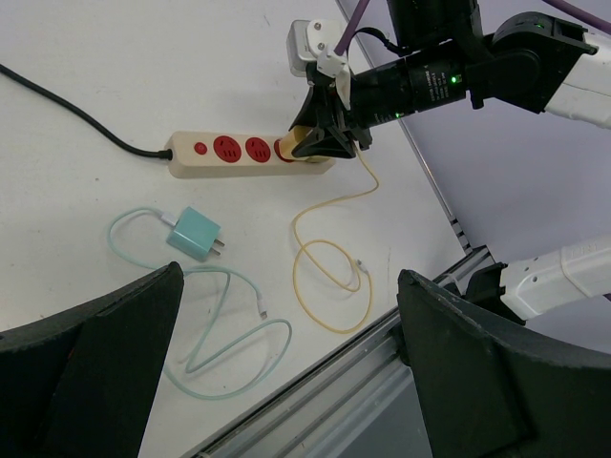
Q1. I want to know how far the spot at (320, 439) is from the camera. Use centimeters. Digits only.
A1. 42.6

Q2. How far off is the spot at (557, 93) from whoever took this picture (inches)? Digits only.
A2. 12.6

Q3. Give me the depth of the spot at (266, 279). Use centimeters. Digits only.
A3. 46.0

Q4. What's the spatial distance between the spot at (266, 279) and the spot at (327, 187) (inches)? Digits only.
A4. 7.7

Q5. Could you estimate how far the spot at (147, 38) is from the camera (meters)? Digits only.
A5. 0.482

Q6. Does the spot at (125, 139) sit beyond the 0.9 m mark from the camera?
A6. no

